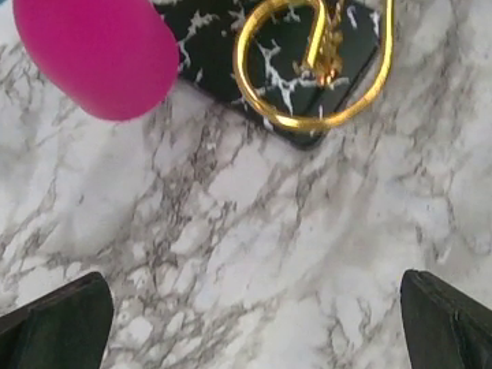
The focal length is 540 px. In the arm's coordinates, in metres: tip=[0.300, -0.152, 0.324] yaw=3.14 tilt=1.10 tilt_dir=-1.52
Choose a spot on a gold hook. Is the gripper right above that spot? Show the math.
Gold hook: pixel (283, 2)
Spot straight below the gripper: (311, 320)
Error right in the picture ≈ 0.006 m (as if seen from straight overhead; perspective puts the point's pixel left of the landing spot)
Error up in the picture ≈ 0.108 m
Picture right, in the arm's axes = (cos(yaw), sin(yaw)) = (cos(3.14), sin(3.14)) = (-1.000, 0.002)
Picture up, in the arm's axes = (-sin(yaw), cos(yaw)) = (-0.002, -1.000)
Move = error right × picture right + error up × picture up = 0.006 × (-1.000, 0.002) + 0.108 × (-0.002, -1.000) = (-0.006, -0.108) m
Target = tip + move = (0.300, -0.152) + (-0.006, -0.108) = (0.294, -0.260) m
Distance to move = √((-0.006)² + (-0.108)²) = 0.108 m
Lined up (within 0.02 m)? 0.108 ≥ 0.02, so no
